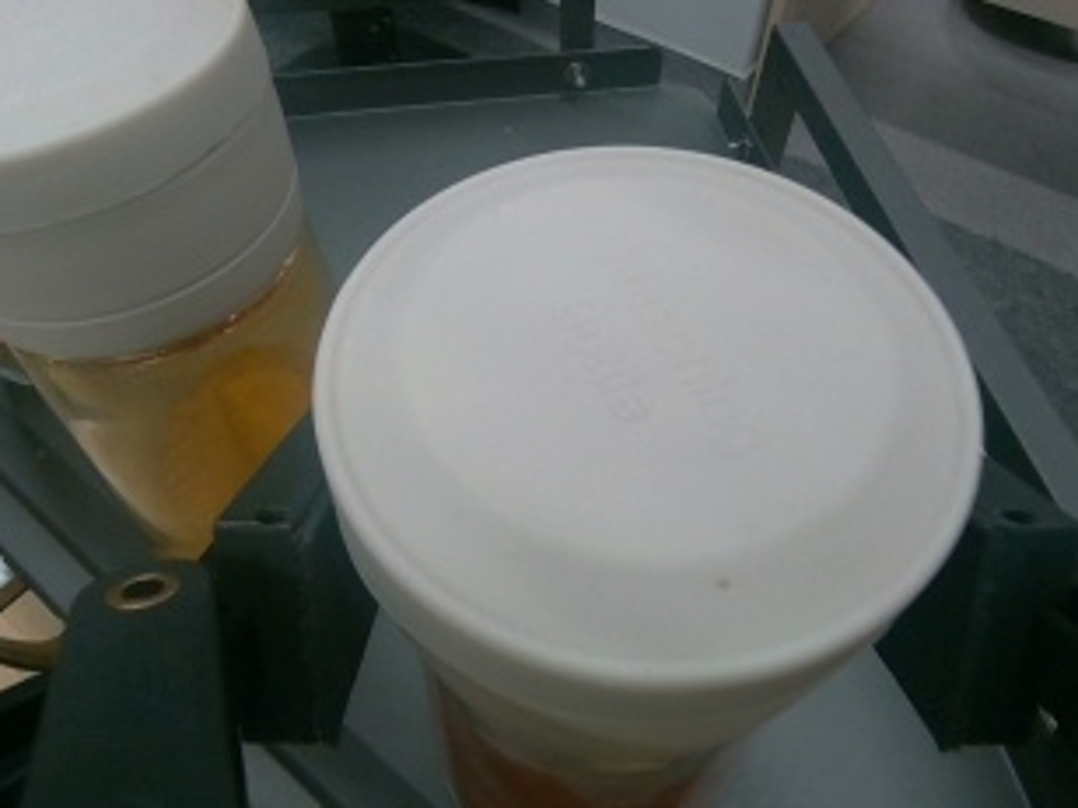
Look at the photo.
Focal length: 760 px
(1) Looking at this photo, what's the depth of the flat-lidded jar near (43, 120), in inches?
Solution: 3.3in
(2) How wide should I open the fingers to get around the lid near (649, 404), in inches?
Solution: 2.2in
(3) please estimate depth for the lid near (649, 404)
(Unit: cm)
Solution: 6.3cm
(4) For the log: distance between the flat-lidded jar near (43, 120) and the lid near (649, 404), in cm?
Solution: 7.3cm
